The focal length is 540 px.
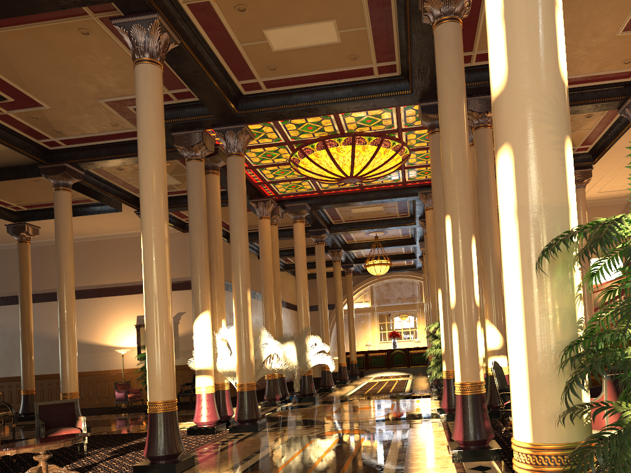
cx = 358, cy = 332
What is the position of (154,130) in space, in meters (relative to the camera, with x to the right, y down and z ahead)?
(-2.69, -2.63, 6.99)

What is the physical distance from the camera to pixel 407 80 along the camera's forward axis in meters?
9.51

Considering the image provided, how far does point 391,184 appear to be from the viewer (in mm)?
15521

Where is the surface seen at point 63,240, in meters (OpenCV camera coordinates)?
(-6.44, -1.99, 11.65)

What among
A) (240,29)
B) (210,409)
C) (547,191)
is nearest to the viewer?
(547,191)

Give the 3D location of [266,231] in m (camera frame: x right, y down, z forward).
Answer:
(-2.63, -2.86, 15.24)

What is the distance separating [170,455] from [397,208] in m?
13.4

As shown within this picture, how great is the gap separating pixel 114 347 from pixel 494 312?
14921mm

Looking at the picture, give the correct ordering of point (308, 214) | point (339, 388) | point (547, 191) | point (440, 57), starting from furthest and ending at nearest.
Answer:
1. point (339, 388)
2. point (308, 214)
3. point (440, 57)
4. point (547, 191)

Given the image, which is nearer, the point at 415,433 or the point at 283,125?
the point at 415,433

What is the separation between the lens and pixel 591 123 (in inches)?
481

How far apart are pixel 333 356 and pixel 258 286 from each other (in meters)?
9.18

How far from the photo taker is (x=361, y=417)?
11.1 metres

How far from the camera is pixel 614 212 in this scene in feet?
64.5

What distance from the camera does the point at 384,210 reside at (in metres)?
18.7

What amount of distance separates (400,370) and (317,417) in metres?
16.5

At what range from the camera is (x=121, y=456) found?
27.6 ft

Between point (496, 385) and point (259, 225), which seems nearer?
point (496, 385)

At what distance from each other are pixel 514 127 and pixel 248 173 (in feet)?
40.8

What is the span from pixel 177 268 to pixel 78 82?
10.6 metres

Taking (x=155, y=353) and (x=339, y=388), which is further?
(x=339, y=388)

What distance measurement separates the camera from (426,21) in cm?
699

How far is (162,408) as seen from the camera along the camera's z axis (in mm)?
6835
